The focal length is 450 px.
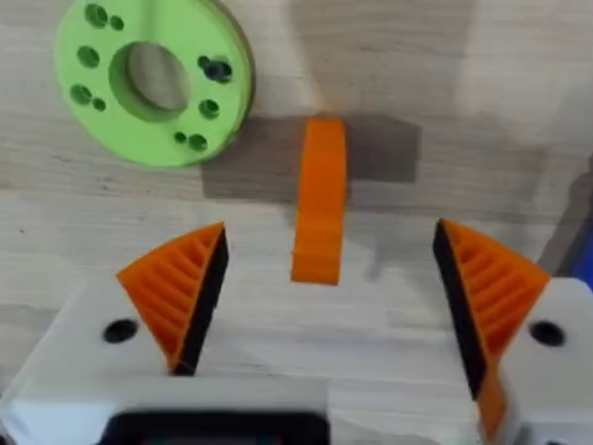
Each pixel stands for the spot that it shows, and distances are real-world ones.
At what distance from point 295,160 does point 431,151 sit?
74 mm

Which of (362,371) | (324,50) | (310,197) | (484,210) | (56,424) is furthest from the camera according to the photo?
(362,371)

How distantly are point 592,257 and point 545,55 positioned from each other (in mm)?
112

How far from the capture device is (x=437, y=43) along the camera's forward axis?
21.3cm

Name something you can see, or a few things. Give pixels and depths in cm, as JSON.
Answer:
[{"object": "green disc", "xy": [152, 80], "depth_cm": 23.2}]

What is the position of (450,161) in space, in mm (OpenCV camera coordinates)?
(85, -34, 244)

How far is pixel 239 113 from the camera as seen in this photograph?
22.0cm

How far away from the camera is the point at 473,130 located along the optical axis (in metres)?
0.23

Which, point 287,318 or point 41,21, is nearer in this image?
point 41,21

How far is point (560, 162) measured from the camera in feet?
0.79

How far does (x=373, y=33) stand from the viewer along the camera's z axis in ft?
0.70

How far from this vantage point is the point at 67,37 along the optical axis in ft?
0.68

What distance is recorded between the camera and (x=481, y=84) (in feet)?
0.73

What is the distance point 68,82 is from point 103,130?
0.085ft

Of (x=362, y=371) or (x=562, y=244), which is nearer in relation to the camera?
(x=562, y=244)

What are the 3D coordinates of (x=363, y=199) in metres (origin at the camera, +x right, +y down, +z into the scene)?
(0.039, -0.013, 0.260)

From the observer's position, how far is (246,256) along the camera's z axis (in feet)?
0.94

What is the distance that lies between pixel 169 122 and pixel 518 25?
0.17m
